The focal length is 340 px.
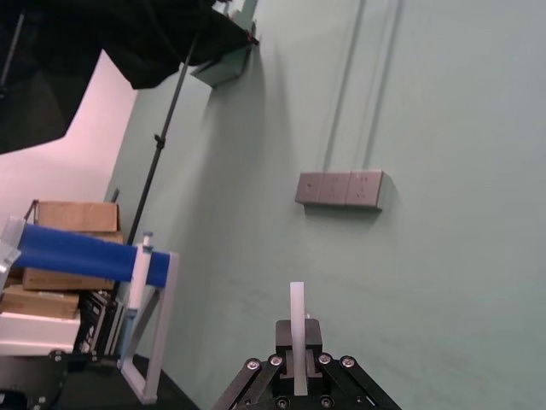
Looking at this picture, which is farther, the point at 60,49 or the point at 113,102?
the point at 113,102

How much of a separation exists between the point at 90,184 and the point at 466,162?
2.521m

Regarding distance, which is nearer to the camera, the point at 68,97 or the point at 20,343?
the point at 68,97

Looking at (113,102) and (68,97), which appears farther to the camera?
(113,102)

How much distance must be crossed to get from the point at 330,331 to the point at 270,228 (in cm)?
37.6

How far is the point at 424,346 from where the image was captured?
2.127 ft

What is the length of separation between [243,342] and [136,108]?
215.6cm

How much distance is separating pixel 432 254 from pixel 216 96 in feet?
4.112

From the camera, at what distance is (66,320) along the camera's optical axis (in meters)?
1.527

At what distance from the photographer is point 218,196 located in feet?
4.367

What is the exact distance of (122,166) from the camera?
2.426 meters

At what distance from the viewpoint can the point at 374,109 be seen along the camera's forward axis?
0.890 meters

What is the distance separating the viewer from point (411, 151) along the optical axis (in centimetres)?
77.9

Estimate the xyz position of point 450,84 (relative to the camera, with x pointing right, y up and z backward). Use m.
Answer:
(0.394, 0.286, -0.753)

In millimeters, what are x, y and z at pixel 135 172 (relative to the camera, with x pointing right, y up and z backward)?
(-927, 252, -2198)

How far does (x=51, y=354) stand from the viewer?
1.310 feet

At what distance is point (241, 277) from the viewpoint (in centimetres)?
110.3
